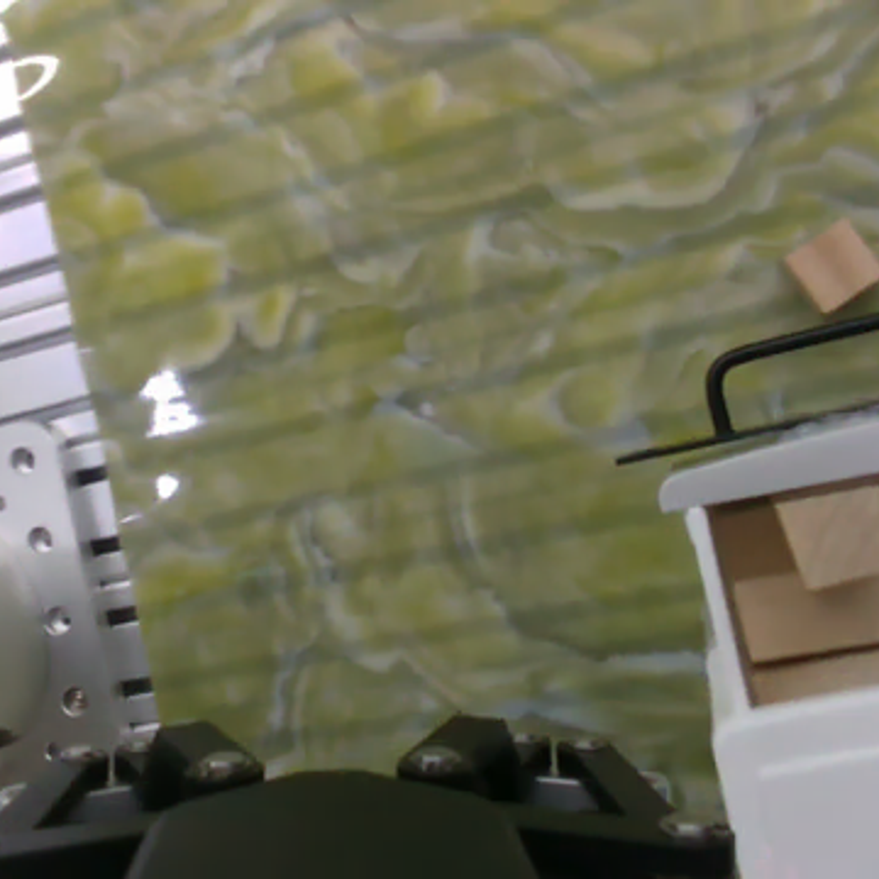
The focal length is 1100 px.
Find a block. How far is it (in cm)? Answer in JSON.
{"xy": [841, 528], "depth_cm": 33.4}
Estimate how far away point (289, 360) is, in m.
0.575
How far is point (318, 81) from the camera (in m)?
0.562
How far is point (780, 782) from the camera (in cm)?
32.6
